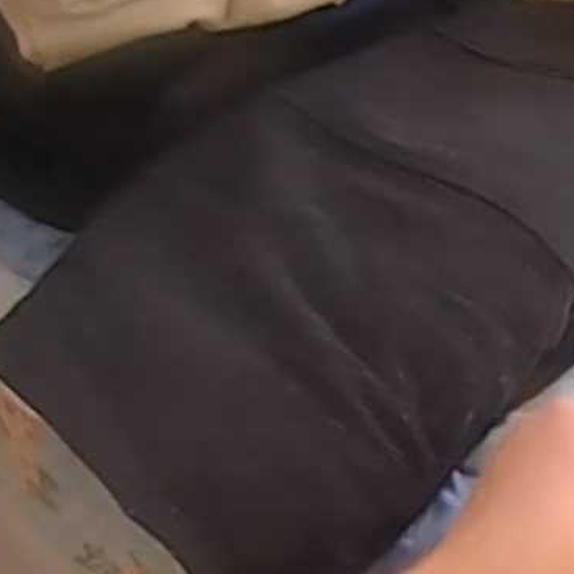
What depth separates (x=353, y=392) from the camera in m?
0.496

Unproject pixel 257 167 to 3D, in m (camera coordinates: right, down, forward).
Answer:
(-0.014, -0.058, 0.566)

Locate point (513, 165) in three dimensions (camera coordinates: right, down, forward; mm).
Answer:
(107, -57, 548)

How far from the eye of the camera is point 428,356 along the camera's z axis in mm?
512

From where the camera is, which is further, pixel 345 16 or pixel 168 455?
pixel 345 16

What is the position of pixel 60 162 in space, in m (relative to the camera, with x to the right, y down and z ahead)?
(-0.129, -0.072, 0.681)

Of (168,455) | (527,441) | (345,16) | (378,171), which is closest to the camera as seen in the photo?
(527,441)

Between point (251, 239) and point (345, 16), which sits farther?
point (345, 16)

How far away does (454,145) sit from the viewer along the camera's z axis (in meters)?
0.560

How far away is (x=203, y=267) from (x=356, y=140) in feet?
0.323

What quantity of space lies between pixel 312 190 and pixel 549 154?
11.4cm

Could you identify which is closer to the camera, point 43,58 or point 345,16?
point 43,58

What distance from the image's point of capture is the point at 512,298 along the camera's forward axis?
0.520m

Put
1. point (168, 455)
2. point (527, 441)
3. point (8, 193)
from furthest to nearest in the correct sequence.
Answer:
point (8, 193) > point (168, 455) > point (527, 441)

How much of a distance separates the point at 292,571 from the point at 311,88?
252 millimetres

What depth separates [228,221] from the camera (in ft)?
1.811

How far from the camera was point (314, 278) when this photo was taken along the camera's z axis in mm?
530

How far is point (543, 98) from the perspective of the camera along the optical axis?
1.894 ft

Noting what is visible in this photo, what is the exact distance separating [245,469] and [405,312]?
0.319ft

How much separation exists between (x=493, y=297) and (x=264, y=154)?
133mm

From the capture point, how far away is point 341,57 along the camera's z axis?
64.0 cm

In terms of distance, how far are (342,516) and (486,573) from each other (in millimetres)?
103

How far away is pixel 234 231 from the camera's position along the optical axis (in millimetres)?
550
